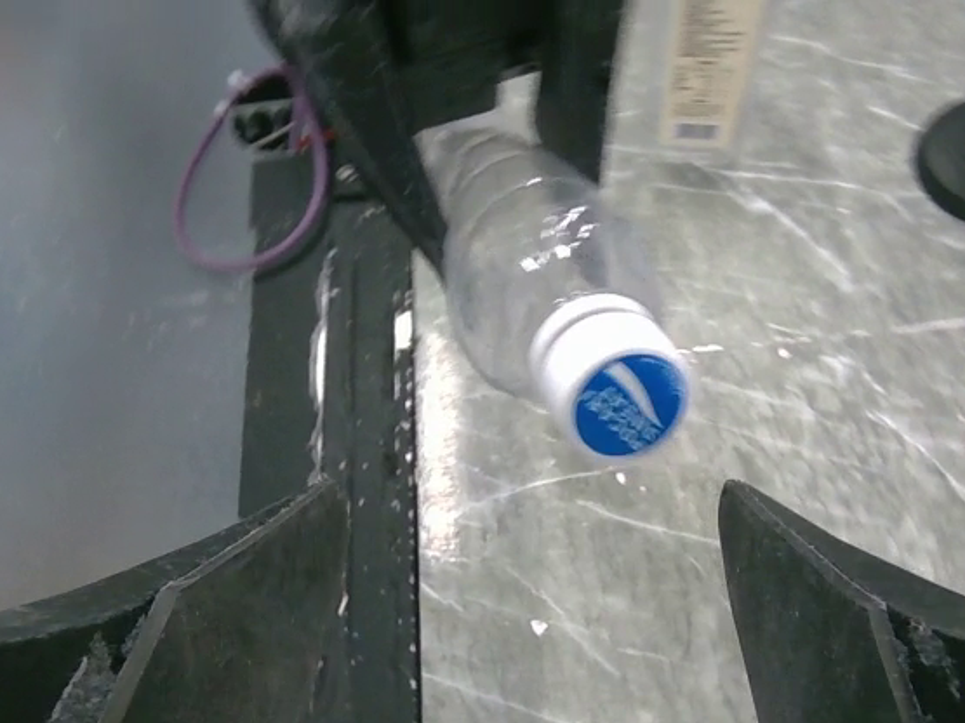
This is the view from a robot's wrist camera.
If the gripper moved straight forward, would it pass the bottle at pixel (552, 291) at a distance of more than 0.78cm? (yes/no)
Answer: yes
Picture the gripper moving 2cm forward the way it points: would its fingertips end up past the bottle? (yes/no)
Answer: no
Hey, the place where the white cap at pixel (609, 372) is: how would the bottle at pixel (552, 291) have to move to get there, in the camera's left/right, up/down and forward/back?
Answer: right by 1.2cm, then down by 2.1cm, then back by 2.7cm
